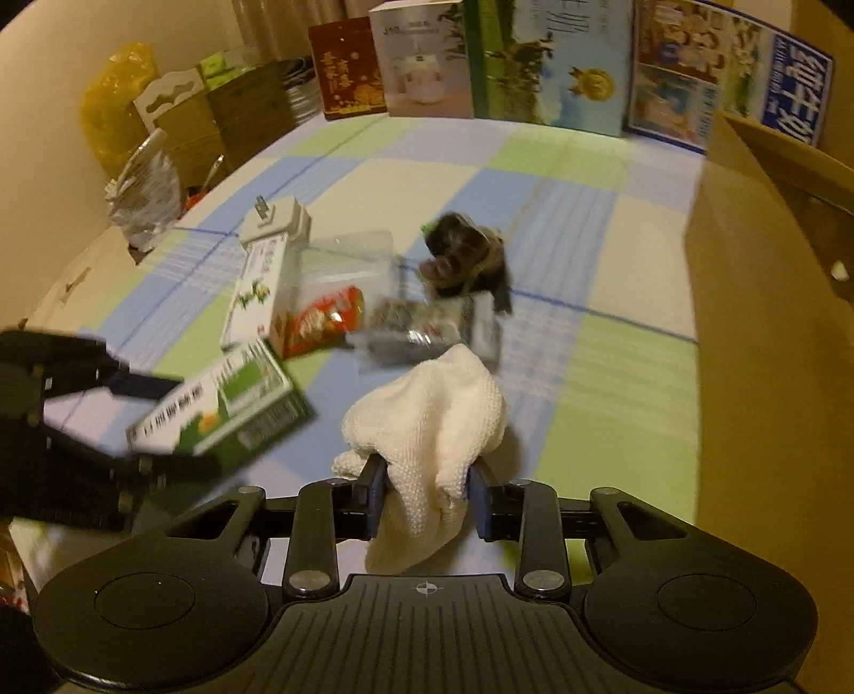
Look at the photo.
**How far away from the viewer does the green-and-white carton seen at column 244, row 401 sit?**
20.9 centimeters

**How far away from the viewer does the white knitted cloth sit?**
14.8 centimeters

**How far away from the viewer does the red snack packet seen at column 333, row 316 sit?**
25.4 centimeters

**Tell me the actual length of the red snack packet seen at column 333, row 316.**
6.1 centimeters

**If I drew a straight line from the red snack packet seen at column 333, row 316 to the white knitted cloth seen at column 443, row 413, how long would it be?**
13.6 centimeters

